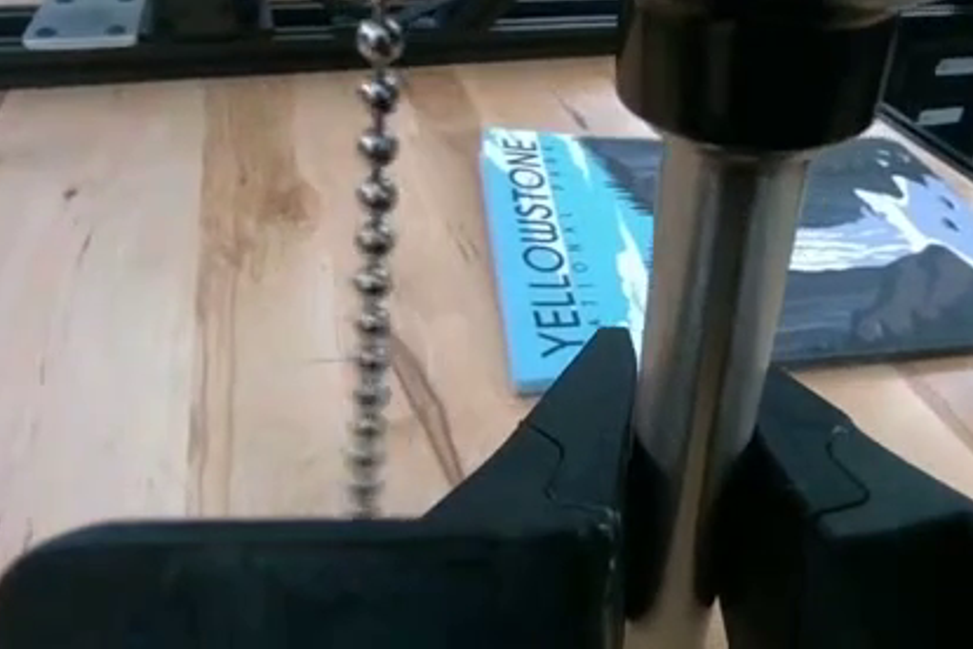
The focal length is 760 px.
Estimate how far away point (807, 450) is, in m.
0.069
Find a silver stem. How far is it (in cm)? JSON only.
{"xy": [729, 193], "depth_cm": 6.2}
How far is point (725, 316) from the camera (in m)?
0.066
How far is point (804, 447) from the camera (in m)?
0.069
